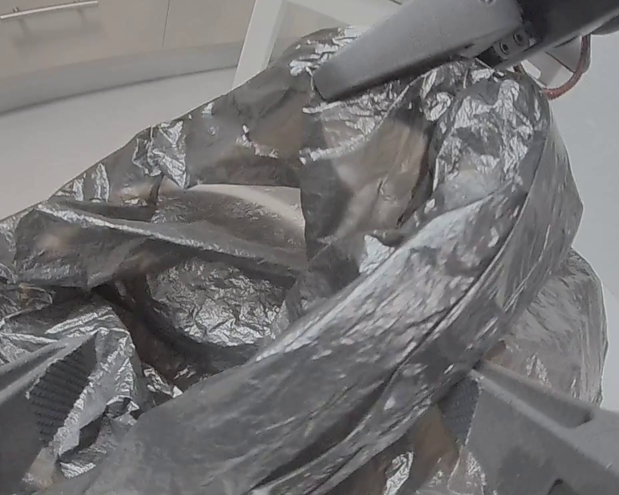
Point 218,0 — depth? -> Approx. 56 cm.
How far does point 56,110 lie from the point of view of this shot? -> Approx. 50 cm.
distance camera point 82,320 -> Approx. 14 cm.
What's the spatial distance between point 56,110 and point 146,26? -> Approx. 24 cm.
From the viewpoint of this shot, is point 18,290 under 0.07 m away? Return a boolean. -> False
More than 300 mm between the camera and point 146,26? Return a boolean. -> True
